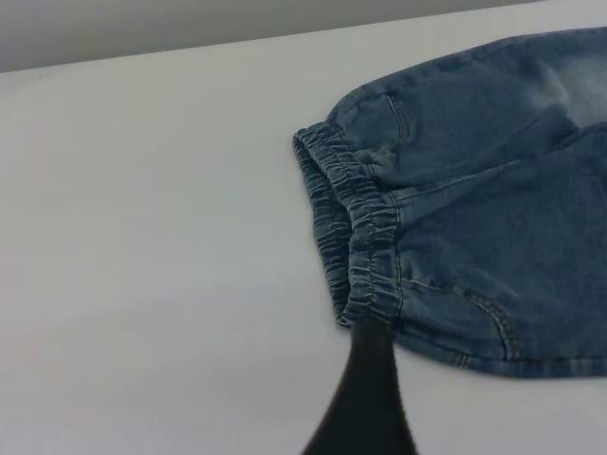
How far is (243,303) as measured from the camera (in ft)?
1.633

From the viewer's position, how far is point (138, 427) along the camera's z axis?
17.25 inches

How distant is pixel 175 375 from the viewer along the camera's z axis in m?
0.461

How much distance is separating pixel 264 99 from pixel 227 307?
266 mm

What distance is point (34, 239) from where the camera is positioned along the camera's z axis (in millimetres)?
546

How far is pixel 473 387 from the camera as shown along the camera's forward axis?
447 millimetres

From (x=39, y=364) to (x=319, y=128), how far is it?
13.25 inches

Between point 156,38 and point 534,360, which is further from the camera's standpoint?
point 156,38

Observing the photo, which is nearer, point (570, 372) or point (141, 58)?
point (570, 372)

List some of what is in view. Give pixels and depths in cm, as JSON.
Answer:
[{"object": "waistband", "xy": [356, 227], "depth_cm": 50.8}]

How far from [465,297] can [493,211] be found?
97 mm

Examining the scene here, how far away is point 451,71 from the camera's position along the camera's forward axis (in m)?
0.651

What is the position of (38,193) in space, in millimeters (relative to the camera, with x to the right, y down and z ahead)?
(-268, -40, 579)

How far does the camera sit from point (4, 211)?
56.7 cm

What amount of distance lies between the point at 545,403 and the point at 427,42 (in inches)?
17.57

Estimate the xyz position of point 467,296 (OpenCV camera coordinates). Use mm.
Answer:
(130, 51, 483)

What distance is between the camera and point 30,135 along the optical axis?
63.0 cm
